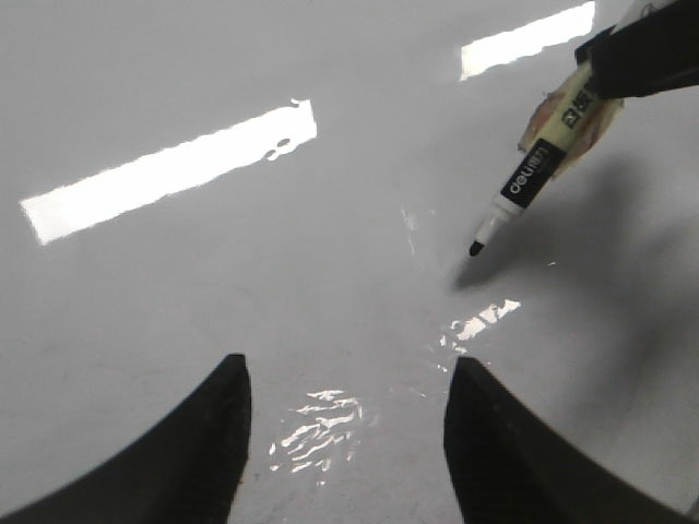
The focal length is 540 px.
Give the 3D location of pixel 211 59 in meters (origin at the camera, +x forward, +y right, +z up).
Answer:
(0.238, -0.061, 0.080)

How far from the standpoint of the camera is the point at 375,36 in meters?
0.275

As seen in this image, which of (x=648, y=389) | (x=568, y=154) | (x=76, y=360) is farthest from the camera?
(x=648, y=389)

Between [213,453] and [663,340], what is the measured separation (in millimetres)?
263

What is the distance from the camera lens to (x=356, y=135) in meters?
0.252

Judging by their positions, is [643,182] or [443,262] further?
[643,182]

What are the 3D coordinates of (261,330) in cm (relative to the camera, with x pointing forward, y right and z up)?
(20.9, -3.4, -3.5)

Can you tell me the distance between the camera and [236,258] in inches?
8.43

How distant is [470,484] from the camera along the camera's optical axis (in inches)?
3.83

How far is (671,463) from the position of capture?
0.829 feet

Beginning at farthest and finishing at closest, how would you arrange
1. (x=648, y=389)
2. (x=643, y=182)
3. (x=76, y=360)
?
(x=643, y=182), (x=648, y=389), (x=76, y=360)

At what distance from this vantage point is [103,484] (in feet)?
0.222

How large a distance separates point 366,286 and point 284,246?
0.039 meters

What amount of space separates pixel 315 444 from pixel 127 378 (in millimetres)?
71

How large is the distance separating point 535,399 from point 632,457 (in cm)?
5.4

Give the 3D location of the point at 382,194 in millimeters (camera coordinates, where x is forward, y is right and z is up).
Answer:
(246, 15, 21)

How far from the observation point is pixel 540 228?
0.273m

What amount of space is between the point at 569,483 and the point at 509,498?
0.011 metres

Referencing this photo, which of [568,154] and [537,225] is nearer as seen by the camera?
[568,154]

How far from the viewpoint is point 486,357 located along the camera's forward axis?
0.238 m

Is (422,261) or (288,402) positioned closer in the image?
(288,402)

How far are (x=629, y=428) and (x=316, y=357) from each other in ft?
0.501

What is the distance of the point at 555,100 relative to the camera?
0.727 ft
